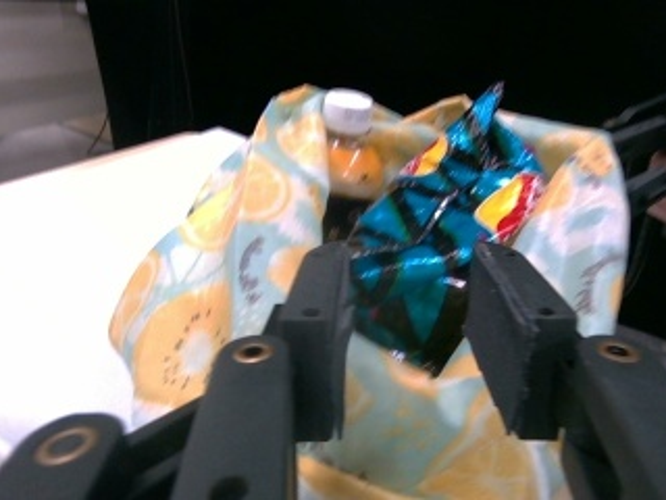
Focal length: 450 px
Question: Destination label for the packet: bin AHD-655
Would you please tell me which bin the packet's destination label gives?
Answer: The label gives bin AHD-655.

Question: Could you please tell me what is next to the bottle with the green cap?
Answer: The bottle's cap is white; a shiny packet is beside it.

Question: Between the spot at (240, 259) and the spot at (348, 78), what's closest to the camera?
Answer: the spot at (240, 259)

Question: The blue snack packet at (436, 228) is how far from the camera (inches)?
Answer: 7.9 inches

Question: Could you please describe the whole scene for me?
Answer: A black gripper is holding a shiny blue-green packet at the opening of a fabric bag printed with fruit. A bottle with a white cap is also in the bag. A white surface is on the left, and the background is mostly dark.

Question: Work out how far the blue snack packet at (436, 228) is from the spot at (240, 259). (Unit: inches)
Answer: 3.4 inches

